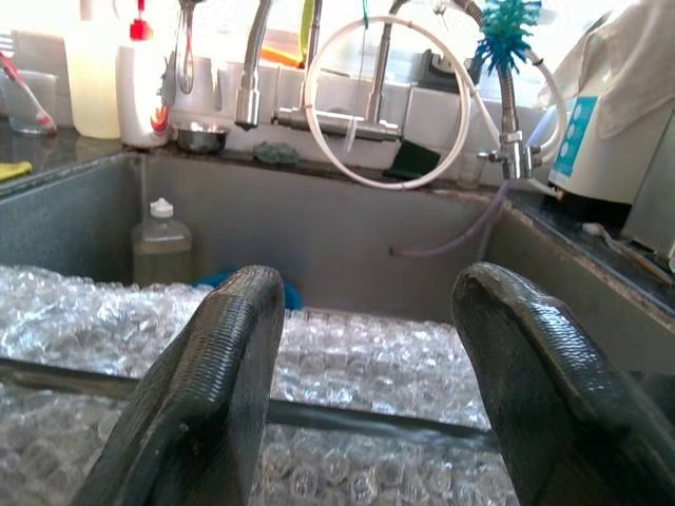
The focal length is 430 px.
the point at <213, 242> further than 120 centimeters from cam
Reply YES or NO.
NO.

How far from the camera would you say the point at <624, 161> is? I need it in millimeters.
497

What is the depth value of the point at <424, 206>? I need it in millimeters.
602

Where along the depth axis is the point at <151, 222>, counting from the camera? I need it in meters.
0.562

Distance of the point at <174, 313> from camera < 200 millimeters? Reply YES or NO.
YES.

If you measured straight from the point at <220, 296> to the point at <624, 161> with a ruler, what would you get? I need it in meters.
0.564

